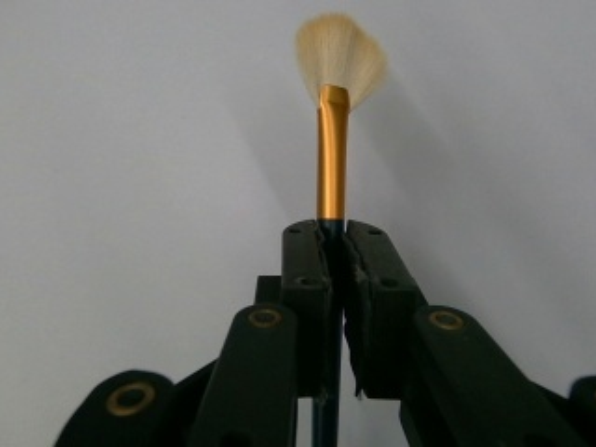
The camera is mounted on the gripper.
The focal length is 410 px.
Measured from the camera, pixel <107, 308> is 14.8 centimetres away.
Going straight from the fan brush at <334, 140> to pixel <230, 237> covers 7.4 centimetres.
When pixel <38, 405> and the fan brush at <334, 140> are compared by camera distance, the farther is pixel <38, 405>.
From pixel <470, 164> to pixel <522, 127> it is 2.5 centimetres.
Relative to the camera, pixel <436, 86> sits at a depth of 15.8 centimetres.
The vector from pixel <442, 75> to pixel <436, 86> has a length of 0.5 centimetres.
